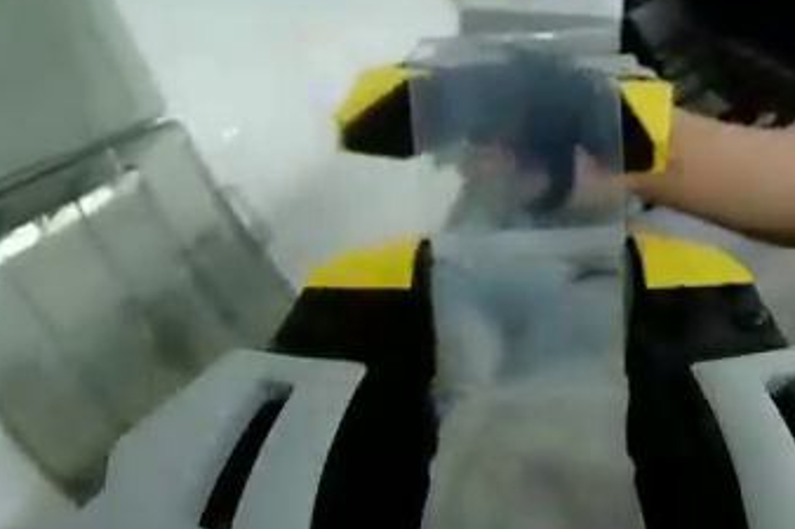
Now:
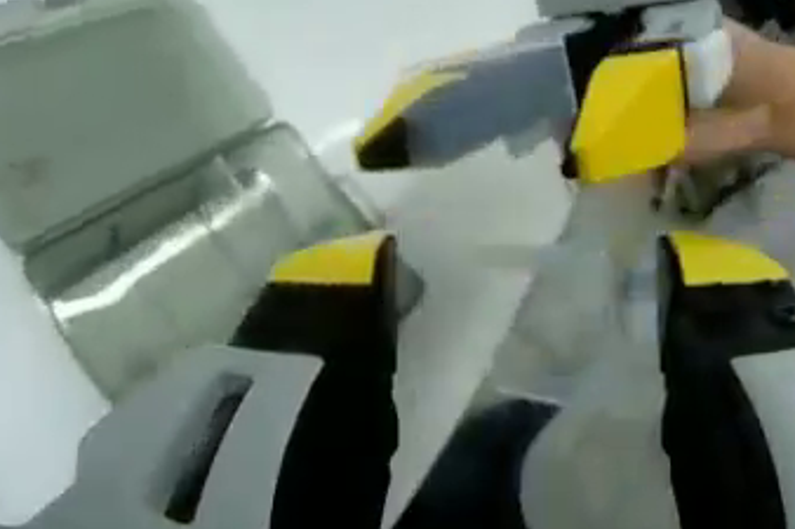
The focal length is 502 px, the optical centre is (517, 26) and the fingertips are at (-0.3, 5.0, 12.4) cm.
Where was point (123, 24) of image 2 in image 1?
out of view
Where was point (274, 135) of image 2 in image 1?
[164, 132]
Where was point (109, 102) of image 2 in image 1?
[0, 66]
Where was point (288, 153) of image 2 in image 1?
[176, 154]
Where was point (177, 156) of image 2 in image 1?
[69, 143]
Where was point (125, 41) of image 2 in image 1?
[23, 0]
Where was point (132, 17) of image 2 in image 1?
out of view
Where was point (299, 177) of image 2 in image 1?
[185, 180]
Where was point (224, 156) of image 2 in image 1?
[115, 149]
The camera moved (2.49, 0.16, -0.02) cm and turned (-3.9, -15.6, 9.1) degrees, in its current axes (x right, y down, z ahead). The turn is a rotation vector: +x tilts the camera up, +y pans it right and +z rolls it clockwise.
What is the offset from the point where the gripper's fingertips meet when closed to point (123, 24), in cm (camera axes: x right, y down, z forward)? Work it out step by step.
Same point in image 1: out of view, so can't triangulate
Depth by eye ~ 21.9 cm
Right of the camera ~ -22.3 cm
Down from the camera ~ -0.1 cm
From the fingertips = (right, down, depth) - fingertips = (-22.3, -0.1, 21.9) - (-0.3, 5.0, 12.4) = (-22.0, -5.1, 9.5) cm
Would closing now pinch that exact spot? no
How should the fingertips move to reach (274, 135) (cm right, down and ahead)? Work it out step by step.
Same point in image 1: (164, 132)
Lens distortion: too large to triangulate
Depth by eye ~ 23.1 cm
Right of the camera ~ -12.5 cm
Down from the camera ~ 5.6 cm
From the fingertips = (right, down, depth) - fingertips = (-12.5, 5.6, 23.1) - (-0.3, 5.0, 12.4) = (-12.2, 0.6, 10.7) cm
Would closing now pinch that exact spot? no
